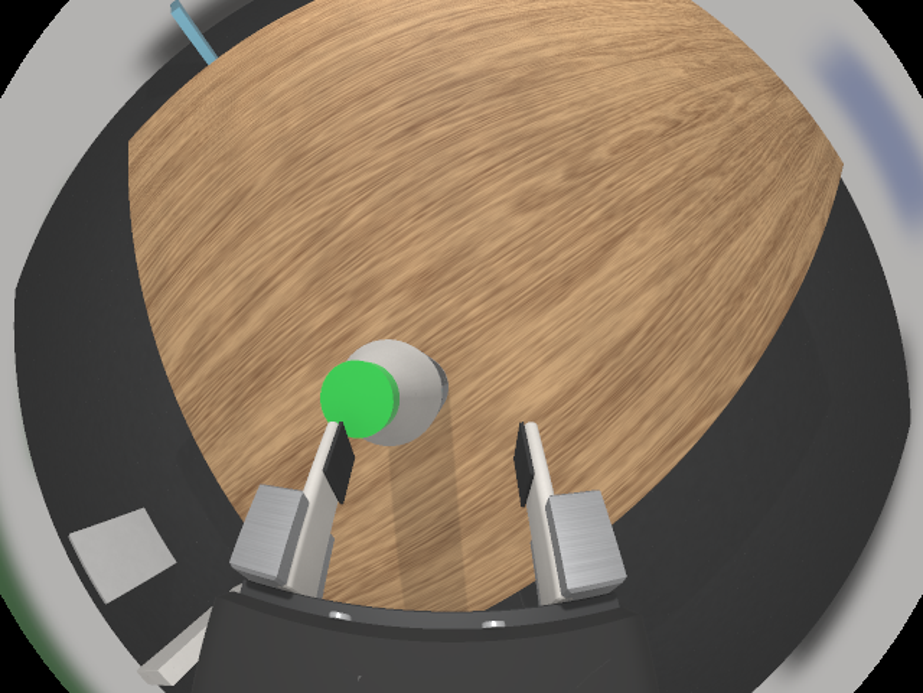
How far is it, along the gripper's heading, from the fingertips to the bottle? 1.1 centimeters.
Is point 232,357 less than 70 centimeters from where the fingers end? Yes.
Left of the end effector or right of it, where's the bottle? Left.
